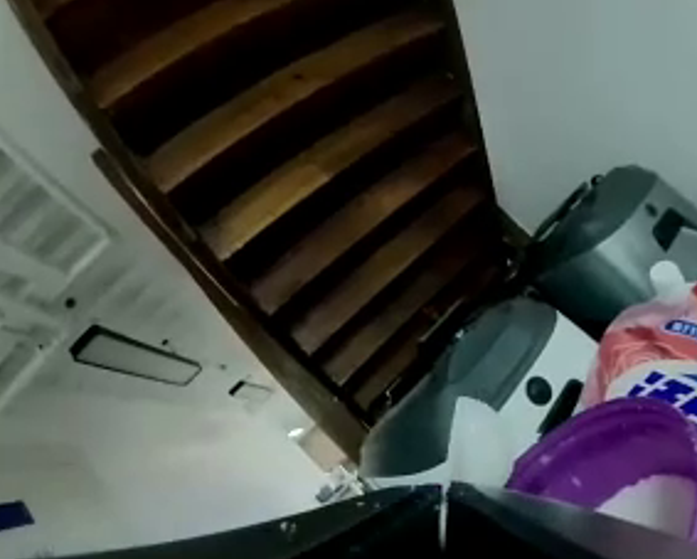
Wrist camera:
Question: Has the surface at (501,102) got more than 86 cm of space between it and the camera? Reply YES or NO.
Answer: YES

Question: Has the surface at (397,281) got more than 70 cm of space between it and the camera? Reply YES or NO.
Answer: YES

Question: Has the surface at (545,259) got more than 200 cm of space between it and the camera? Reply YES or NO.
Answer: NO

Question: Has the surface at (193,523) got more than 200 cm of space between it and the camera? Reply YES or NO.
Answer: YES

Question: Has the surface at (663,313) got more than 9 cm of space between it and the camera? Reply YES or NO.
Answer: YES

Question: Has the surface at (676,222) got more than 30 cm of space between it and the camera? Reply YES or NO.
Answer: YES

